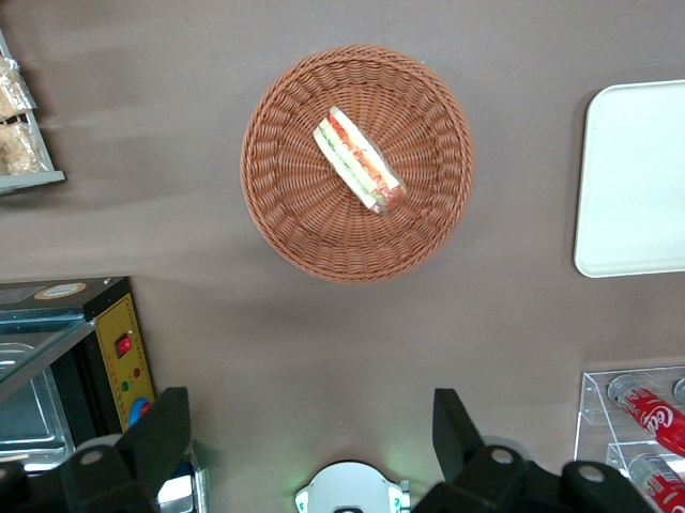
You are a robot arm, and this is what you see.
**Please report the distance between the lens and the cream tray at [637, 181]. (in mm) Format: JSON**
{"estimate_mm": 577}

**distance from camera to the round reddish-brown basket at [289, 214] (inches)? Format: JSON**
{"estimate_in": 22.8}

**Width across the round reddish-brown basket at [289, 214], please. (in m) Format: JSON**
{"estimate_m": 0.294}

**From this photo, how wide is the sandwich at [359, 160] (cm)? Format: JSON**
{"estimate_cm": 5.3}

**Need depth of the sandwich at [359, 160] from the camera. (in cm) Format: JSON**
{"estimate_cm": 47.6}

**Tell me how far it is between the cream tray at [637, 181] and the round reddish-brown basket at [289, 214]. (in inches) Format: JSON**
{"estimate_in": 19.2}

